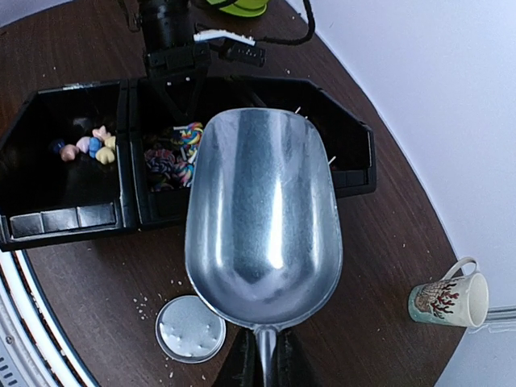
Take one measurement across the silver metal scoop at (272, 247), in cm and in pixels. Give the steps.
Actual span ≈ 5.9 cm
Edge pixels: (185, 247), (342, 247)
Span in pixels = 342 - 185 = 157 px
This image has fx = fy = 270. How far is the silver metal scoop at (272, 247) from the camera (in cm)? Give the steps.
Distance from the camera = focal length × actual span / span in pixels = 270 × 5.9 / 157 = 10.1 cm
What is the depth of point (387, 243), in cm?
46.7
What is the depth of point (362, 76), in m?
0.59
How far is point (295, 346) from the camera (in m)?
0.07
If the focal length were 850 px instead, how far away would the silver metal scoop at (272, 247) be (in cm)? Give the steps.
Distance from the camera = focal length × actual span / span in pixels = 850 × 5.9 / 157 = 31.9 cm
